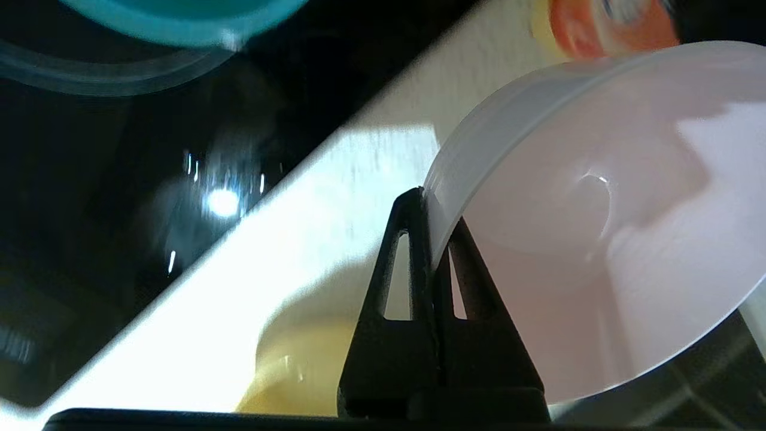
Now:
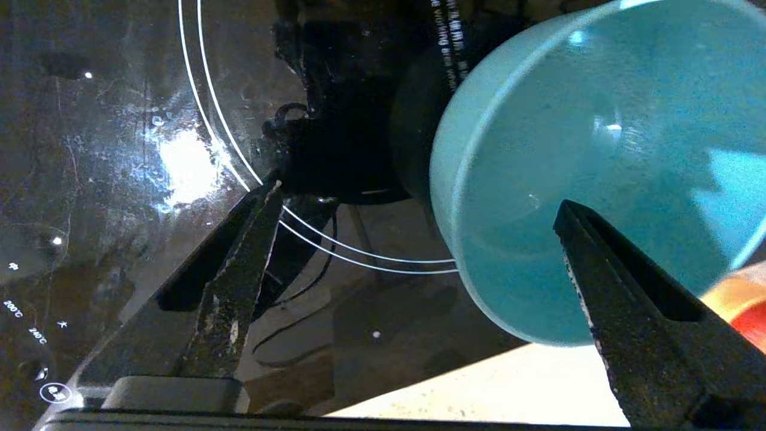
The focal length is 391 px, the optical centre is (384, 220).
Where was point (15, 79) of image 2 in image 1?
out of view
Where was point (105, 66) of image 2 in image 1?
out of view
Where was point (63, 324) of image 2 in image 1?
out of view
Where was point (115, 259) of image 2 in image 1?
out of view
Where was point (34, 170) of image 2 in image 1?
out of view
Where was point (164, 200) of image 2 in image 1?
out of view
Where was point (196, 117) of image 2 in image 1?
out of view
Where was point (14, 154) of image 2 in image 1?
out of view
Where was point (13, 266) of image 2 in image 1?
out of view
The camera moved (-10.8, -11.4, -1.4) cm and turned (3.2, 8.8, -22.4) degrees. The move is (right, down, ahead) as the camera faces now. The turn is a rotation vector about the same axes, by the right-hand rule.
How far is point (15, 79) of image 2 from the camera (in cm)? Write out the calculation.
Same point in image 1: out of view, so can't triangulate
Depth by eye ~ 12.5 cm
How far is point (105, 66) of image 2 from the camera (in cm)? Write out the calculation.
Same point in image 1: out of view, so can't triangulate
Depth by eye ~ 12.8 cm
